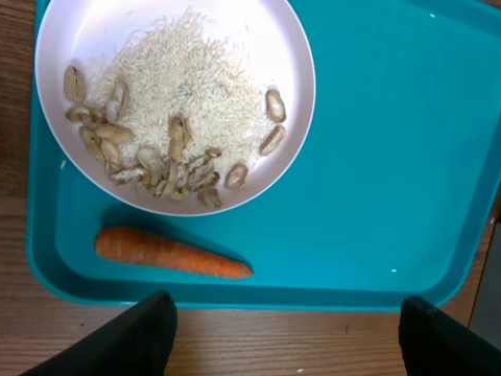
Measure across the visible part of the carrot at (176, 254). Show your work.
True size ≈ 12.5 cm
Edge pixels: (96, 238), (251, 269)
Size in the image = √((251 − 96)² + (269 − 238)²) = 158 px
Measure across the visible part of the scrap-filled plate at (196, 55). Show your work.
True size ≈ 18.4 cm
Edge pixels: (42, 108), (313, 108)
Size in the image = 313 − 42 = 271 px
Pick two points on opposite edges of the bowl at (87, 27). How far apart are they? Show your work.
True size ≈ 18.4 cm
Edge pixels: (42, 108), (313, 108)
Size in the image = 313 − 42 = 271 px
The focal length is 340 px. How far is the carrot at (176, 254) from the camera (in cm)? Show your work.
Depth = focal length × true size / size in the image = 340 × 12.5 / 158 = 26.9 cm
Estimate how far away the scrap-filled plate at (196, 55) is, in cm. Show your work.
Depth = focal length × true size / size in the image = 340 × 18.4 / 271 = 23.1 cm
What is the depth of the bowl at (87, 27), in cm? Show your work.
Depth = focal length × true size / size in the image = 340 × 18.4 / 271 = 23.1 cm
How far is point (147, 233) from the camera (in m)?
0.261
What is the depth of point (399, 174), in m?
0.330
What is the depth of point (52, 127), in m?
0.218
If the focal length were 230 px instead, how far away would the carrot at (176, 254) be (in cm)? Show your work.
Depth = focal length × true size / size in the image = 230 × 12.5 / 158 = 18.2 cm
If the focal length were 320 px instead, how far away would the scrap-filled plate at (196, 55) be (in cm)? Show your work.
Depth = focal length × true size / size in the image = 320 × 18.4 / 271 = 21.7 cm
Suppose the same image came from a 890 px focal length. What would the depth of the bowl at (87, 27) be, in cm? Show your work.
Depth = focal length × true size / size in the image = 890 × 18.4 / 271 = 60.4 cm
